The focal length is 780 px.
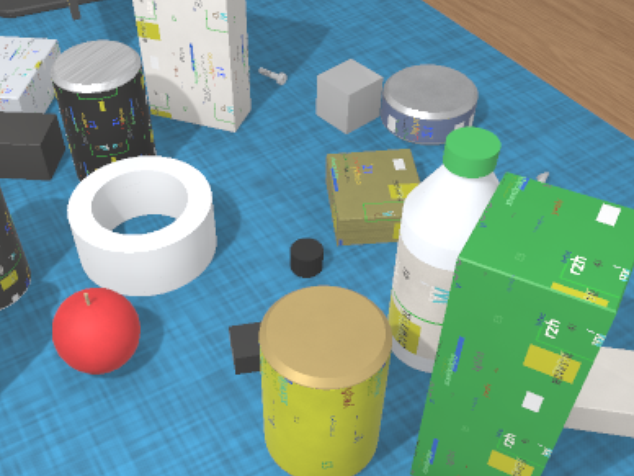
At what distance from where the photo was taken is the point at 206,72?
0.711 meters

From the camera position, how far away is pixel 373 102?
748 millimetres

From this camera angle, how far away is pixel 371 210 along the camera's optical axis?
627mm

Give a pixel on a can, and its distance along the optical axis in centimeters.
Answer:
[324, 381], 41.1 centimeters

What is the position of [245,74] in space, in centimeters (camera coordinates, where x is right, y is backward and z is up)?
(-6.7, -73.7, 15.1)

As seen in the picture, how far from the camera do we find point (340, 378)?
411mm

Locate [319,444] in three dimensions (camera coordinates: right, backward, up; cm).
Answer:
(0.2, -44.9, -11.9)

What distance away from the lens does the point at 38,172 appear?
2.256 ft

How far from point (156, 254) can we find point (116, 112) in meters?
0.134

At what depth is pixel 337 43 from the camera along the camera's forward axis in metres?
0.861

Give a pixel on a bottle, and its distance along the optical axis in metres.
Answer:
(438,241), 0.469 metres

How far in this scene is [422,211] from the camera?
475 mm

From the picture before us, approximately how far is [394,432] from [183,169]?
269 mm

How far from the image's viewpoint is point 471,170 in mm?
450

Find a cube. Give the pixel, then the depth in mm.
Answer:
(348, 95), 717 mm

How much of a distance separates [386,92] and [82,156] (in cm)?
28.0
